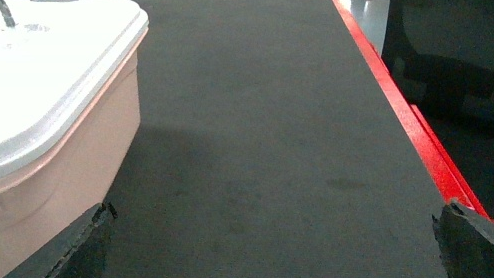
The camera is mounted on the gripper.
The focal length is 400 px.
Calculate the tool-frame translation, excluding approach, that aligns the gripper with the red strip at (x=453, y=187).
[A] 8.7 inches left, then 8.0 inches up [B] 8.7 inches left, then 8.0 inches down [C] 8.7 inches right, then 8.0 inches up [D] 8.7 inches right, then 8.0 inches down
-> D
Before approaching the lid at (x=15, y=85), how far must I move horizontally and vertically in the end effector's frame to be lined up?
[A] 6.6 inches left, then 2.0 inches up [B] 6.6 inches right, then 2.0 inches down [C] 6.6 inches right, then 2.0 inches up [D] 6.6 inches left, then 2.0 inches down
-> D
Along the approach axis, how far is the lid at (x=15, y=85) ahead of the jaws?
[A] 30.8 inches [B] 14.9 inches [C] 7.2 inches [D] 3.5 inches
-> C
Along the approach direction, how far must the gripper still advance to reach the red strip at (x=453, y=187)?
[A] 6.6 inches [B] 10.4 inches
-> B
